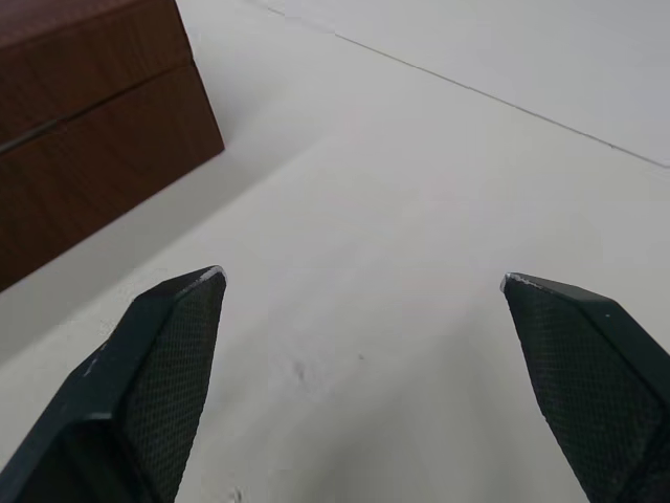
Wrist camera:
the spot at pixel 283,321 z distance from camera ... 15.1 cm
depth excess of the spot at pixel 559,119 over the spot at pixel 67,303 ... 4.1 cm
lens-to-spot at pixel 158,271 distance ... 17.2 cm
camera-to-spot at pixel 551,350 distance ... 8.0 cm
